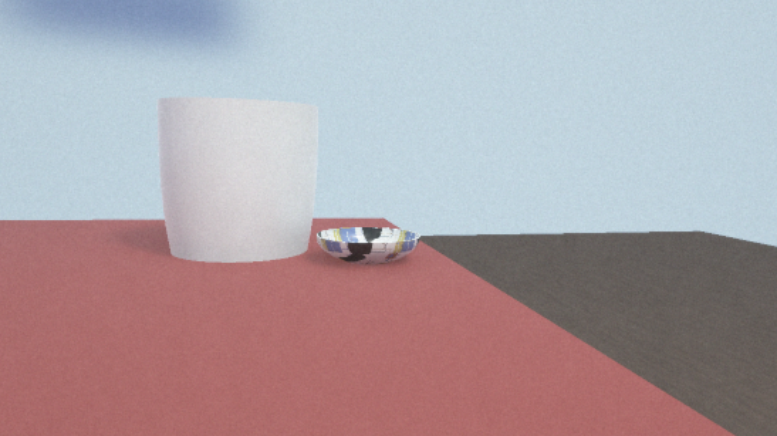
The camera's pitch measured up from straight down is 83 degrees.
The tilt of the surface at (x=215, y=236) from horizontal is 82 degrees.
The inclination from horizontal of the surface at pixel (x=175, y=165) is 88 degrees.
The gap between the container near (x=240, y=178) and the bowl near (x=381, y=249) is 2 centimeters.
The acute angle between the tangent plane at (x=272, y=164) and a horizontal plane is 88 degrees.
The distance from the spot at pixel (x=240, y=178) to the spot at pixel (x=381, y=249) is 13 centimeters.
